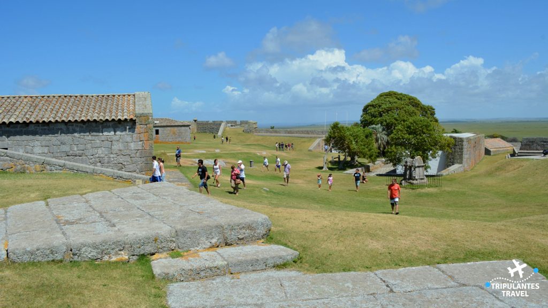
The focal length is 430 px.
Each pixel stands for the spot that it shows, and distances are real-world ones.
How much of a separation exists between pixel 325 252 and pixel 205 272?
2.31 metres

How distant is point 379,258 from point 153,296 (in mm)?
3981

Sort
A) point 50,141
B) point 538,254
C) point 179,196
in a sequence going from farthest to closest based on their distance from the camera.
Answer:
1. point 50,141
2. point 179,196
3. point 538,254

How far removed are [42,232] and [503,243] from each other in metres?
8.70

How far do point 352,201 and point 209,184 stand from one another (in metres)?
7.50

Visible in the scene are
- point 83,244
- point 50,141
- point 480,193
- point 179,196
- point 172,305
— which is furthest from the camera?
point 480,193

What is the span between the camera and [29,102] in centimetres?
2120

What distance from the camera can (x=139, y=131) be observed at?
65.8 ft

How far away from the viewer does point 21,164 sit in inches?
671

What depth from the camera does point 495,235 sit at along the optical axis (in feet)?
30.2

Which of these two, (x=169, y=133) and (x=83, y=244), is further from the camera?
(x=169, y=133)

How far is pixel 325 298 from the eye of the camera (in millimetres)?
5824

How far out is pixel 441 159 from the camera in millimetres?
39875

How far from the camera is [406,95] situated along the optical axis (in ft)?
207

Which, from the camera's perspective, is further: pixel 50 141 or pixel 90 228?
pixel 50 141

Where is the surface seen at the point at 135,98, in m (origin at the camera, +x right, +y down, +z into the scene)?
(-6.97, -2.82, 21.67)

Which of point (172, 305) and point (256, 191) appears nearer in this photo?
point (172, 305)

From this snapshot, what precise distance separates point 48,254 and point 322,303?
13.8 feet

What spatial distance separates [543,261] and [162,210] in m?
7.45

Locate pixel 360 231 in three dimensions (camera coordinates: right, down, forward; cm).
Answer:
(183, 165, 912)

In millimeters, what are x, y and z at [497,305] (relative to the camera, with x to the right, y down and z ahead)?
(2951, 1997, 5684)

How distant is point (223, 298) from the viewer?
5.80 meters

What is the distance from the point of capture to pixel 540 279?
266 inches
